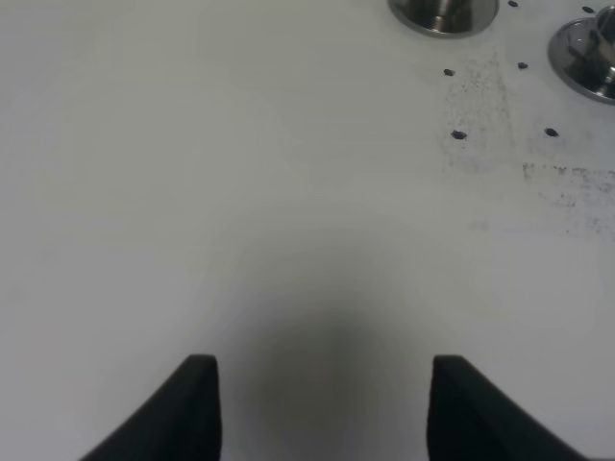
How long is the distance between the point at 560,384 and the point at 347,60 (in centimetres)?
27.9

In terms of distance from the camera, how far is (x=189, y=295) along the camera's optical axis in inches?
13.06

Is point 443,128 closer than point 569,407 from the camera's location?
No

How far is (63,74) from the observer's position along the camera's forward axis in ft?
1.394

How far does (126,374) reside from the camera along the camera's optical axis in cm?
30.4

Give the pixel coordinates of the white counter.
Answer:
[240,192]

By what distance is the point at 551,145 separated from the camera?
42.3 cm

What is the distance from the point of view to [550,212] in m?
0.388

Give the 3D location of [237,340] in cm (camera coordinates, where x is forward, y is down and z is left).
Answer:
(31.9, 5.8, 4.1)

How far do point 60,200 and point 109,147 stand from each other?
50mm

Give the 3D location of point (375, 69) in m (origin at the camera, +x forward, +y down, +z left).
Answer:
(0.455, -0.128, -0.049)

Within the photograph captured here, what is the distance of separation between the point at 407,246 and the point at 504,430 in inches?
10.83

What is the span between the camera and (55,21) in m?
0.458

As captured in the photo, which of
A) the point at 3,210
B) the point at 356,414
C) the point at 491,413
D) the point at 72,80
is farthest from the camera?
the point at 72,80

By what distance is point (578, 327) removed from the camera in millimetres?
340

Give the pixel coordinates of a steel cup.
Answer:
(444, 12)

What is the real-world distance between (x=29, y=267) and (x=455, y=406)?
296 mm

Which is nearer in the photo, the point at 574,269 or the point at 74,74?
the point at 574,269

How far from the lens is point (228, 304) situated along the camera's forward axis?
1.083ft
